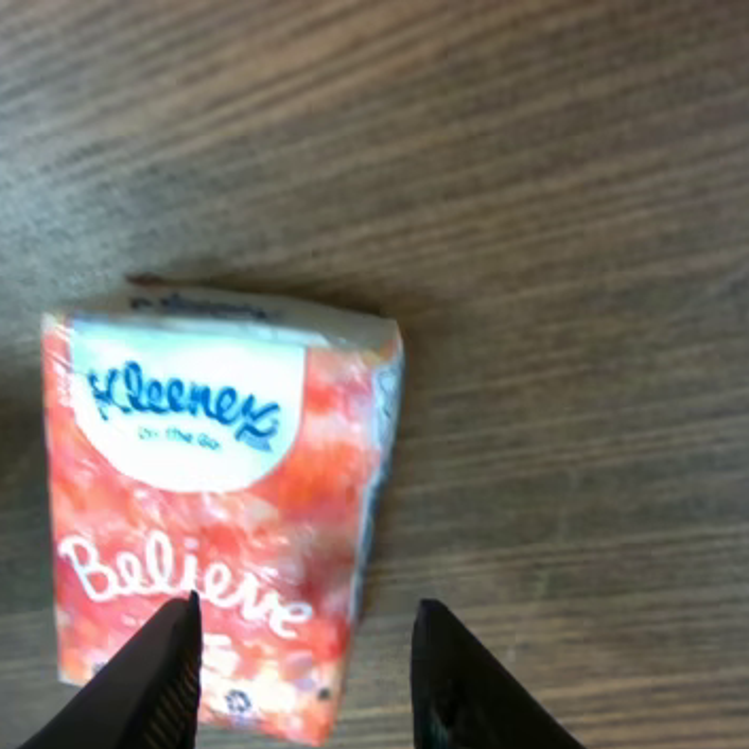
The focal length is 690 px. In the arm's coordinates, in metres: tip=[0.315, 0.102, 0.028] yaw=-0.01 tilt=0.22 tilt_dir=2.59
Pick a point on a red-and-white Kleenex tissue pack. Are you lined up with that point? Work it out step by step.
Red-and-white Kleenex tissue pack: pixel (223, 393)
Going straight down, the gripper lands at: (323, 569)
Error right in the picture ≈ -0.016 m
Error up in the picture ≈ 0.028 m
Picture right, in the arm's axes = (cos(yaw), sin(yaw)) = (cos(-0.01), sin(-0.01)) = (1.000, -0.010)
Picture up, in the arm's axes = (-sin(yaw), cos(yaw)) = (0.010, 1.000)
Move = error right × picture right + error up × picture up = -0.016 × (1.000, -0.010) + 0.028 × (0.010, 1.000) = (-0.016, 0.028) m
New position = tip + move = (0.315, 0.102) + (-0.016, 0.028) = (0.299, 0.130) m
Length of the move = √((-0.016)² + 0.028²) = 0.032 m
Lined up (within 0.02 m)? 0.032 ≥ 0.02, so no
